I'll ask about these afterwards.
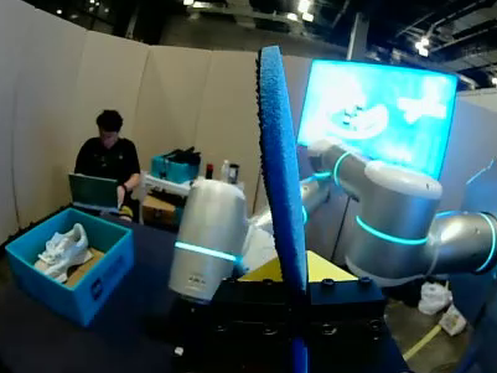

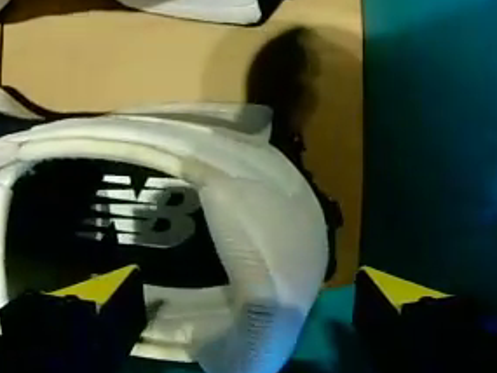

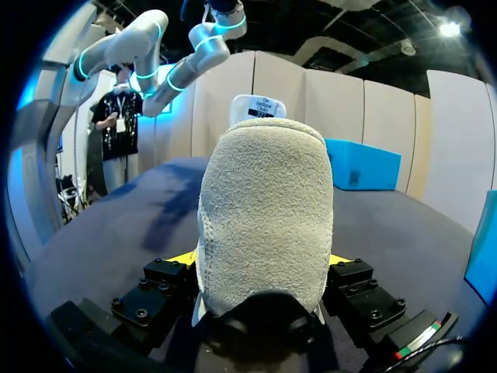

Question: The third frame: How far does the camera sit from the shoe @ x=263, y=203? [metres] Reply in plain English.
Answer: Seen from the camera, the shoe @ x=263, y=203 lies at a depth of 0.07 m.

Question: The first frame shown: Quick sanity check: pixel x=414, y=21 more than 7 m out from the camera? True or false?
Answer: false

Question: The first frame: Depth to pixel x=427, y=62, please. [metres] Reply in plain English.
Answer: In camera coordinates, pixel x=427, y=62 has a depth of 4.70 m.

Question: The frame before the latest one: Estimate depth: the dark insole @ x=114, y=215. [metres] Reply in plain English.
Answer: As far as I can tell, the dark insole @ x=114, y=215 is 0.14 m from the camera.

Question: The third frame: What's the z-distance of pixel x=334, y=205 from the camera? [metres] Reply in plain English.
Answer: From the lens, pixel x=334, y=205 is about 0.32 m away.

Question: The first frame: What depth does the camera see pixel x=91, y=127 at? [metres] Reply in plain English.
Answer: From where the picture was taken, pixel x=91, y=127 is about 2.35 m away.

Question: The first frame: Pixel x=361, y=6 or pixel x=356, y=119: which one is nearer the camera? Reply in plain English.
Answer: Checking pixel x=361, y=6 against pixel x=356, y=119, the one with less depth is pixel x=356, y=119.

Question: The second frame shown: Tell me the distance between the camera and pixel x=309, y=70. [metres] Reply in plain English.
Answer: Along the camera's viewing axis, pixel x=309, y=70 is 0.17 m out.

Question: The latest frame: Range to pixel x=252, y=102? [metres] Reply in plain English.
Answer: The depth of pixel x=252, y=102 is 0.18 m.

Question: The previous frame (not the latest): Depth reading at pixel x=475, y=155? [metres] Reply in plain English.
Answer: Relative to the camera, pixel x=475, y=155 sits at a depth of 0.09 m.

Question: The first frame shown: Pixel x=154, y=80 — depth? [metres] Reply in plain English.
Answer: Pixel x=154, y=80 appears at a camera distance of 2.61 m.

